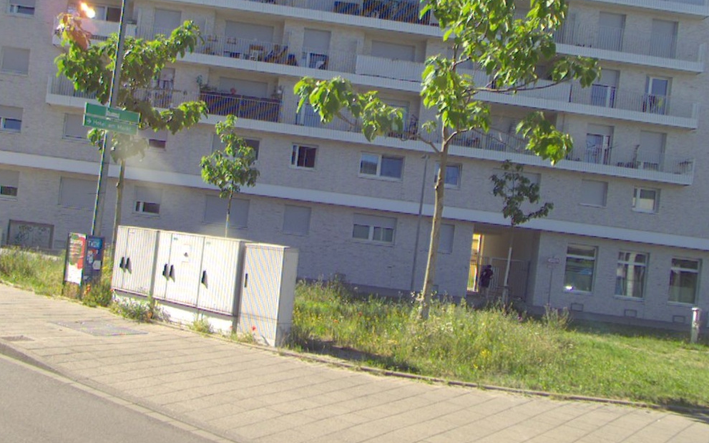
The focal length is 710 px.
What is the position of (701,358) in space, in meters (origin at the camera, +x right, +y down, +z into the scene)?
(7.72, 2.98, 16.31)

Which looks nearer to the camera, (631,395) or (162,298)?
(631,395)

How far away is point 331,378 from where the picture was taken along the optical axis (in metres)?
8.18

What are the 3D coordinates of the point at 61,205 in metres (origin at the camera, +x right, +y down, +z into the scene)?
(-14.59, -0.75, 34.18)

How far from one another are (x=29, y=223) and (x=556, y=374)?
3036 centimetres

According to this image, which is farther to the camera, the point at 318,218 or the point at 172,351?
the point at 318,218

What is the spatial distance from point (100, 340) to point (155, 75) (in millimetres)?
9813

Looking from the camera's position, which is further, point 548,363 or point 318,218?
point 318,218

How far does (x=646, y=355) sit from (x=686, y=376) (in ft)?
13.1

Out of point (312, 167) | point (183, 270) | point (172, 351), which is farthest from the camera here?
point (312, 167)

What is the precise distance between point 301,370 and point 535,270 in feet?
99.5

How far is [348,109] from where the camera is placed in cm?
1054

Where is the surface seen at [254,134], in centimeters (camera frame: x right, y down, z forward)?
(-498, -413, 3484)

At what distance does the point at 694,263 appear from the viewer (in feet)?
140

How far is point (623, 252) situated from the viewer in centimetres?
3767

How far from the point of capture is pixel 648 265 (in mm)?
37736

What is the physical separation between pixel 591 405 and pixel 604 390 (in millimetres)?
1097

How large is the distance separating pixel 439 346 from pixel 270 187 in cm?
2536

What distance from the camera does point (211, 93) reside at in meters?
34.4

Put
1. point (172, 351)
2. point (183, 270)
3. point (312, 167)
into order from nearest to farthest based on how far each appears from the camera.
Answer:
point (172, 351) < point (183, 270) < point (312, 167)

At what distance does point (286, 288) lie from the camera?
32.1 feet

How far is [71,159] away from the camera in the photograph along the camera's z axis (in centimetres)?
3373

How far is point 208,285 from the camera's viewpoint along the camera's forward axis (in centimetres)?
1052
